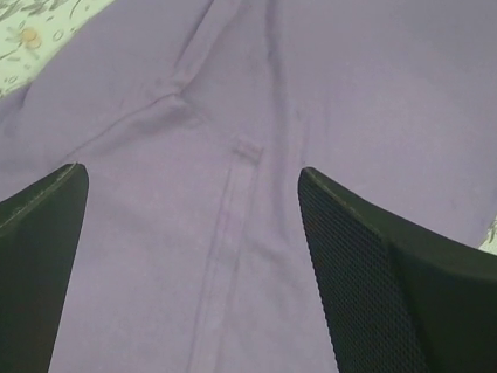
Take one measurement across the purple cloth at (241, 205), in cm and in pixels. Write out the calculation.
Real size ~ 28.2 cm
Opposite edges: (98, 15), (322, 313)
Apparent size = sqrt((322 - 98)**2 + (313 - 15)**2) = 373 px
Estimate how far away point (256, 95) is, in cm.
37.8
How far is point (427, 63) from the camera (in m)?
0.44
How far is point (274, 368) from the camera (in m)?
0.32
